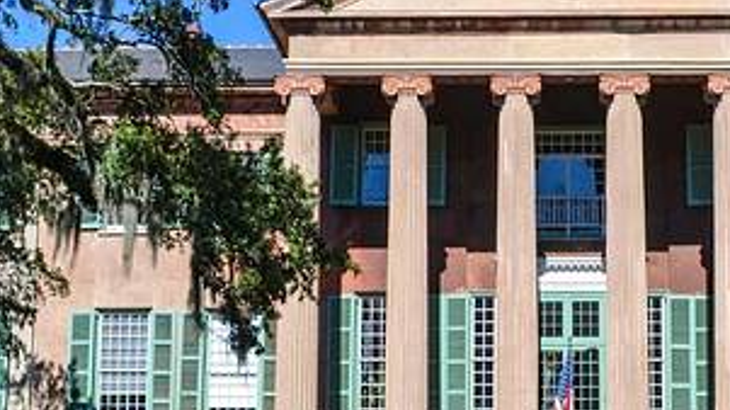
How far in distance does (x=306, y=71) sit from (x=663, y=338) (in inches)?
330

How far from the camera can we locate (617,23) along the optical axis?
1138 inches

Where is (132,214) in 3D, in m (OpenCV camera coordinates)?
(-2.37, 0.10, 16.96)

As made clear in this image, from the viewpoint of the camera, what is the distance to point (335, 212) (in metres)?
31.6

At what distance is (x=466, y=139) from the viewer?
31.6 m

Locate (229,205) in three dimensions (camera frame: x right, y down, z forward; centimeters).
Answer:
(-140, 0, 1709)

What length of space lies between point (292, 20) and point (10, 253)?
778 centimetres

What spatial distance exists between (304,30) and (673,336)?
9003mm

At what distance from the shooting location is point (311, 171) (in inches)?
1150

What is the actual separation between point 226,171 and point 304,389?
39.1ft

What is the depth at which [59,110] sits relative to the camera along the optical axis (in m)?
16.3

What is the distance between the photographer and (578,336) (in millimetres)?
30690

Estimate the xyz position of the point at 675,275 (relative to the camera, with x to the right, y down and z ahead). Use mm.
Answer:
(5988, 1362, 30661)

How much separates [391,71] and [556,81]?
3003 millimetres

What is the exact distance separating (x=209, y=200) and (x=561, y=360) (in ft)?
49.4

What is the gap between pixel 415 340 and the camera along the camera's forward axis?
28630 millimetres

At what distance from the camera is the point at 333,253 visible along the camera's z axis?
18.9 m

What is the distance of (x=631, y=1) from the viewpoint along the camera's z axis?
29.0 metres
